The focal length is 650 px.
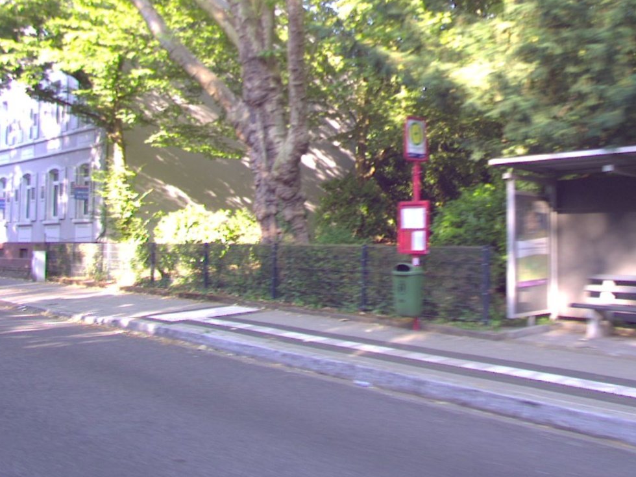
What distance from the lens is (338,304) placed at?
11.4 metres

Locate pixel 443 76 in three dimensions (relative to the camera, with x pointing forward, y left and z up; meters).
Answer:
(8.37, -1.67, 2.08)

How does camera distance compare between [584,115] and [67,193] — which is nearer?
[584,115]

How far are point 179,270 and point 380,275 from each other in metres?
6.52

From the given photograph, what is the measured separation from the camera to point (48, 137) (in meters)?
26.8

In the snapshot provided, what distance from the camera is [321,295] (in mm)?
11833

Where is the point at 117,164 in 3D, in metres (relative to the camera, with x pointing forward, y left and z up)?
(21.10, 6.08, 2.25)

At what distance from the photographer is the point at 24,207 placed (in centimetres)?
2911

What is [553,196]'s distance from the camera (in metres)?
9.29

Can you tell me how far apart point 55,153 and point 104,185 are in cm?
647

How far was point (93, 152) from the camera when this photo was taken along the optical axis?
24183 mm

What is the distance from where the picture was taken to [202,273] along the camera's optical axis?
14.8 meters

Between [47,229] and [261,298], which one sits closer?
[261,298]

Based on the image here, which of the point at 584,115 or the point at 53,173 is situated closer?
the point at 584,115

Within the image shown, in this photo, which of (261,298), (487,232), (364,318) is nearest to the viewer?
(364,318)

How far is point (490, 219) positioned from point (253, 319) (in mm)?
4623

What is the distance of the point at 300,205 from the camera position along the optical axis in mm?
13854

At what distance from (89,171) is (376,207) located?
10.6m

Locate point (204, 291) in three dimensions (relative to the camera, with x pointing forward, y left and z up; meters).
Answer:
(14.12, 2.33, -1.08)

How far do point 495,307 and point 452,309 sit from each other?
747mm

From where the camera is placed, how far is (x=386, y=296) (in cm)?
1065

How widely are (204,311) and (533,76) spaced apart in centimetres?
708

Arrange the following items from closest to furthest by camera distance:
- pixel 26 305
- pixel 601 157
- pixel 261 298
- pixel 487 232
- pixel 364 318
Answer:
pixel 601 157
pixel 364 318
pixel 487 232
pixel 261 298
pixel 26 305
